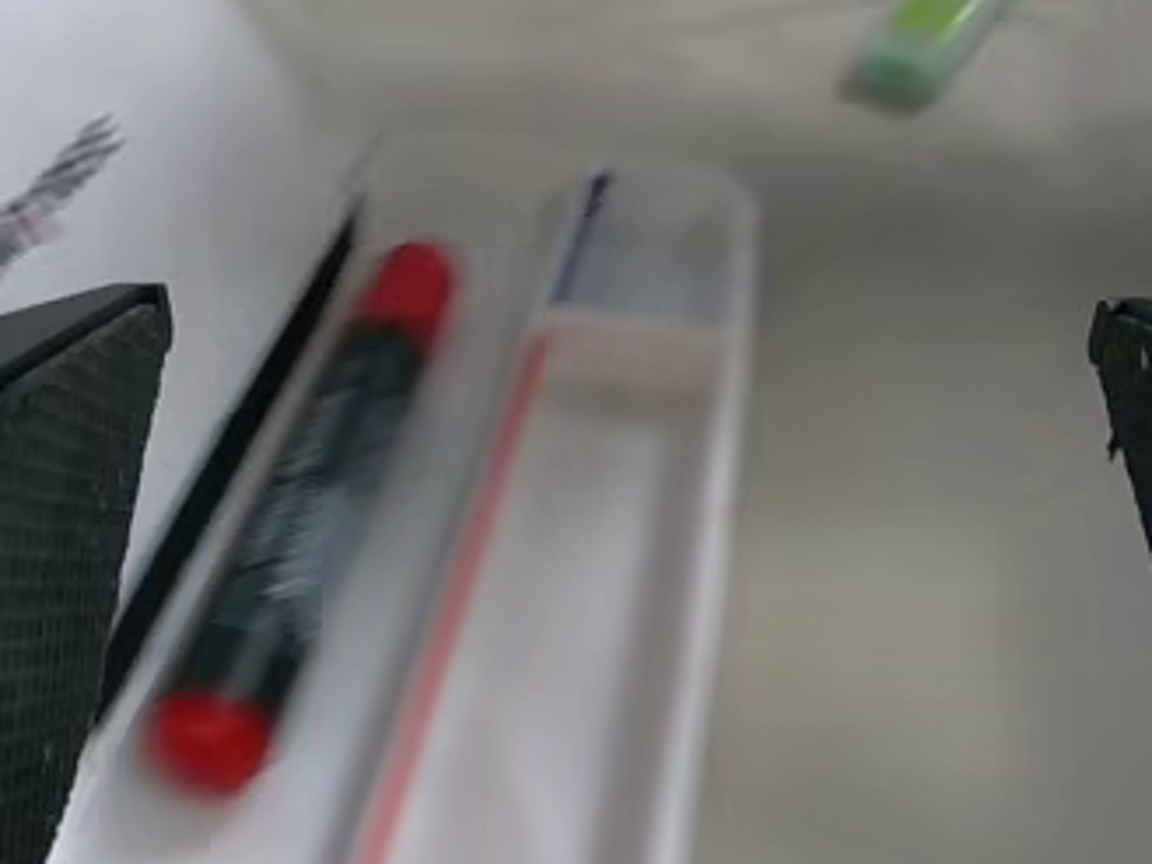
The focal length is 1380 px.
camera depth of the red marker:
219 mm
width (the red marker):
18 mm
